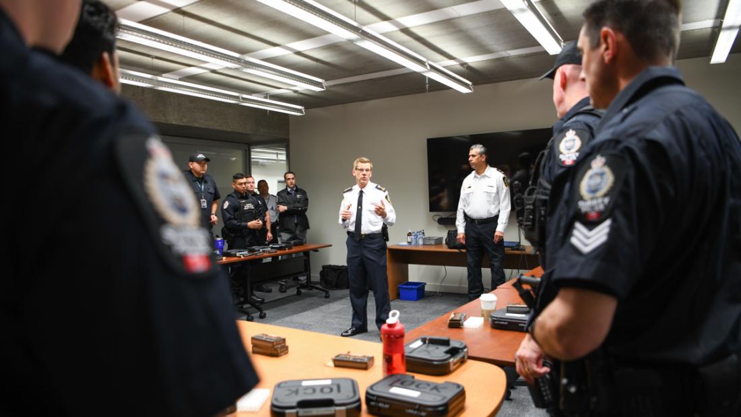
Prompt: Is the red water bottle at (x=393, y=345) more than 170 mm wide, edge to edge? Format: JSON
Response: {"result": false}

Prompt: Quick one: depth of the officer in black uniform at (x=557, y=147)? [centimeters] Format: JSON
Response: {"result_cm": 281.6}

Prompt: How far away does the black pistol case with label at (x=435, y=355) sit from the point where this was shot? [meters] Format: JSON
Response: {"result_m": 2.581}

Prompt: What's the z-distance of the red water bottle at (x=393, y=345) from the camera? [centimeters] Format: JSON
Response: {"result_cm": 250.4}

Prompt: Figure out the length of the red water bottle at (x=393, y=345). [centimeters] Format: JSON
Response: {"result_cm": 24.8}

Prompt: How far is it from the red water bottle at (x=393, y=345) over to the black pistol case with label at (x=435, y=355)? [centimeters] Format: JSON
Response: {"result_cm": 19.6}

